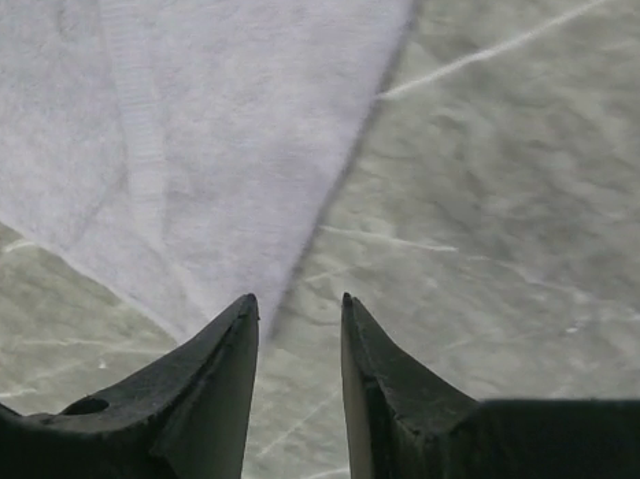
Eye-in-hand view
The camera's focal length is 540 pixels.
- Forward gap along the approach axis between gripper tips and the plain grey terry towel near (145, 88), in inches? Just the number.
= 4.5
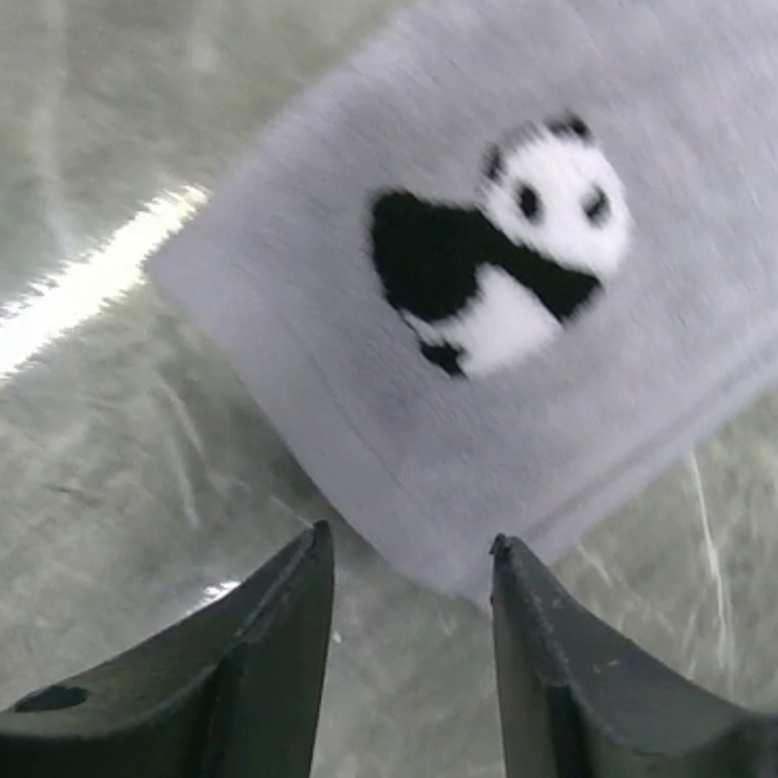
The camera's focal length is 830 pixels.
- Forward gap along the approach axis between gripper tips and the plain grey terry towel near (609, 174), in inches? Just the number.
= 4.3
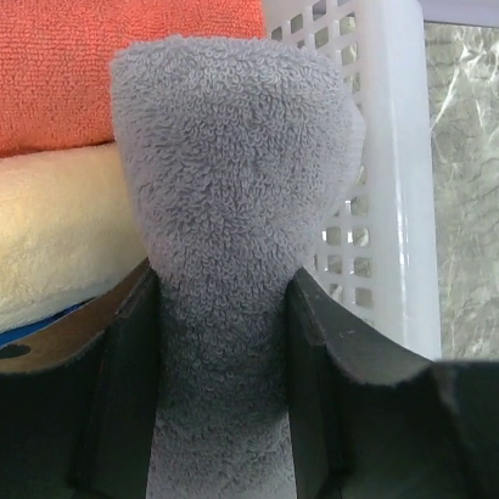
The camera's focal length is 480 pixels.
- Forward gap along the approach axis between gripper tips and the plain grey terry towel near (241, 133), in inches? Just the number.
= 0.3
